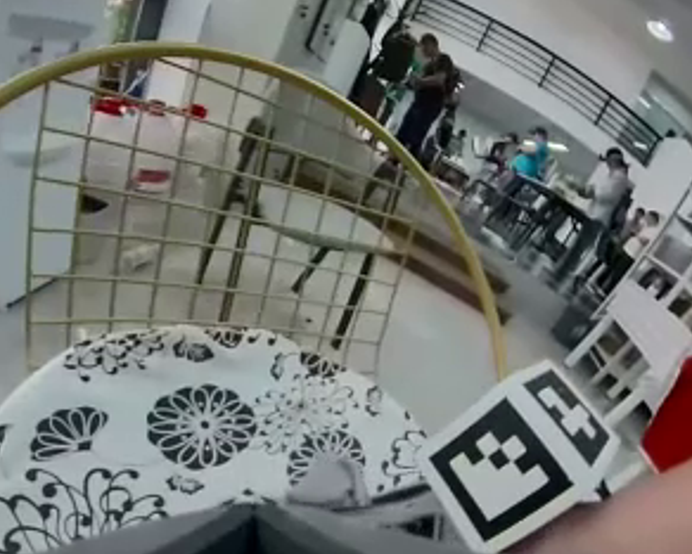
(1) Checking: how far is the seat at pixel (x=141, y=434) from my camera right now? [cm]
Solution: Somewhere near 23.7 centimetres.
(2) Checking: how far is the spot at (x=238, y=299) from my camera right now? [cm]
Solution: Somewhere near 125.5 centimetres.
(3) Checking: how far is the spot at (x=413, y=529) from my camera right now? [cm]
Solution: Somewhere near 18.1 centimetres.
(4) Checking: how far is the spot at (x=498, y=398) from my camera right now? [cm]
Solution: Somewhere near 16.7 centimetres.
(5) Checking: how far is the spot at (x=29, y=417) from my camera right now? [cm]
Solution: Somewhere near 16.6 centimetres.
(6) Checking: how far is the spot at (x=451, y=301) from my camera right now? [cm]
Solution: Somewhere near 231.1 centimetres.
